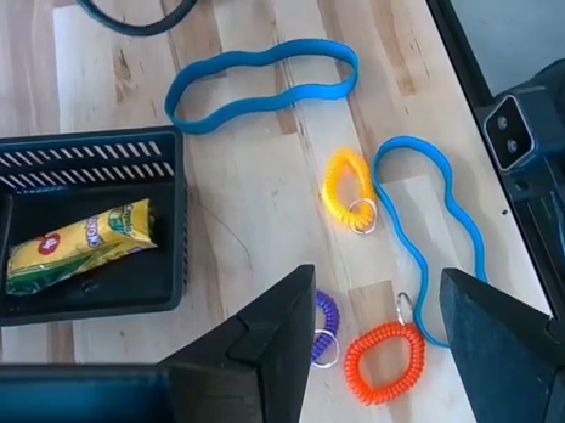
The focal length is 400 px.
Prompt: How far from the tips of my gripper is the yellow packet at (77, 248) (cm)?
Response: It measures 22.1 cm.

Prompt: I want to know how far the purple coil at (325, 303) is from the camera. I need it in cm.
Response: The camera is 26.2 cm from the purple coil at (325, 303).

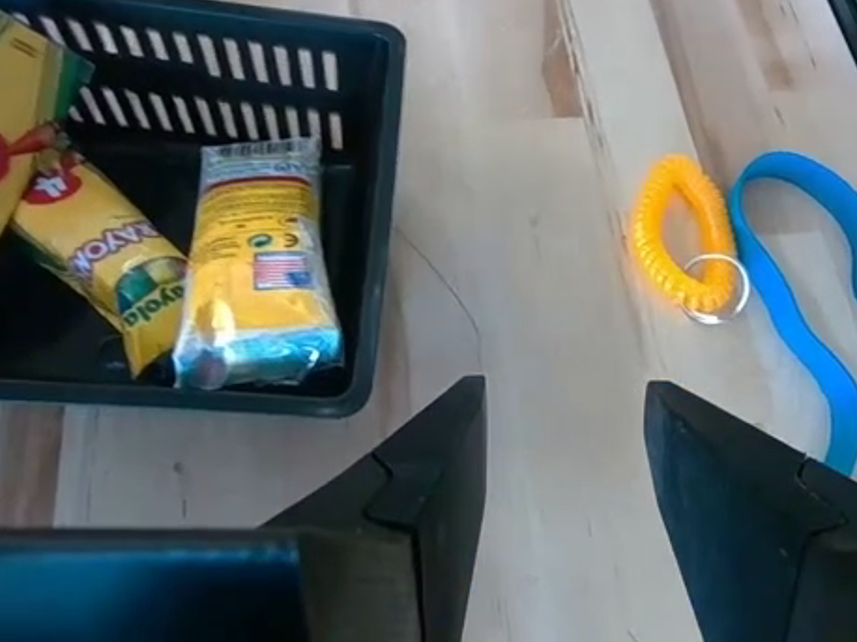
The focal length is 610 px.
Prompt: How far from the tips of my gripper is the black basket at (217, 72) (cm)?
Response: It measures 14.9 cm.

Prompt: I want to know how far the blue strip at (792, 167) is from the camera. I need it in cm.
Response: The camera is 23.8 cm from the blue strip at (792, 167).

